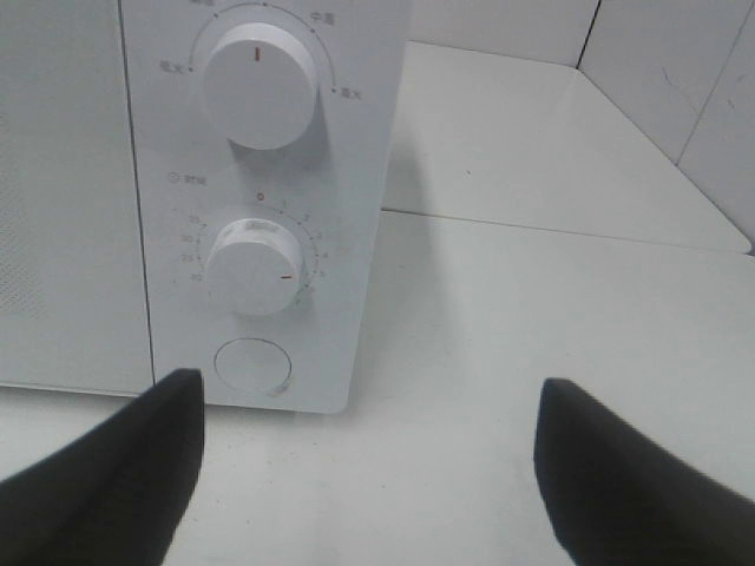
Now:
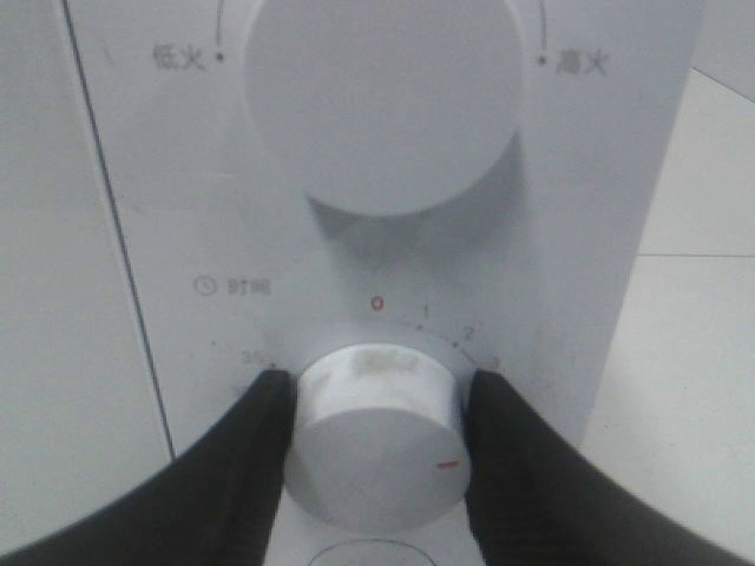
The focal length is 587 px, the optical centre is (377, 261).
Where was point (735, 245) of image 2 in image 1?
[563, 220]
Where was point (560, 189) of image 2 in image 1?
[345, 149]
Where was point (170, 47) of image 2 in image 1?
[168, 62]
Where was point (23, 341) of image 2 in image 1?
[72, 199]
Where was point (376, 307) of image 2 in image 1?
[260, 198]
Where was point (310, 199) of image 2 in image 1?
[228, 139]
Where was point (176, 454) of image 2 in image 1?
[146, 273]
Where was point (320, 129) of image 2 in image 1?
[230, 110]
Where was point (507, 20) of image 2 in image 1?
[305, 78]
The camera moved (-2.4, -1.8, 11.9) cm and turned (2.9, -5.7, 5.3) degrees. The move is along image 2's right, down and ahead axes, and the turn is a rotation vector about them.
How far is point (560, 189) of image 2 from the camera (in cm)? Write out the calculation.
In image 1: (345, 149)
Lens distortion: small
With the camera's turn undone = (345, 149) rotated by (-2.9, 5.7, -5.3) degrees = (395, 180)
Shift in x = 395 - 560 = -165 px
Pixels from centre = 395 - 377 = 18 px
Depth = (focal length * move right - pixels from centre * move ahead) / shift = (587 * (-2.4) - 18 * 11.9) / (-165) = (-1408.8 - 214.2) / (-165) = -1623 / (-165) = 9.8 cm
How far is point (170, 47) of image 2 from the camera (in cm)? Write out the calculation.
In image 1: (168, 62)
Lens distortion: small
With the camera's turn undone = (168, 62) rotated by (-2.9, 5.7, -5.3) degrees = (219, 117)
Shift in y = 117 - 47 = 70 px
Pixels from centre = 117 - 261 = -144 px
Depth = (focal length * move down - pixels from centre * move ahead) / shift = (587 * (-1.8) - (-144) * 11.9) / 70 = (-1056.6 - (-1713.6)) / 70 = 657 / 70 = 9.4 cm
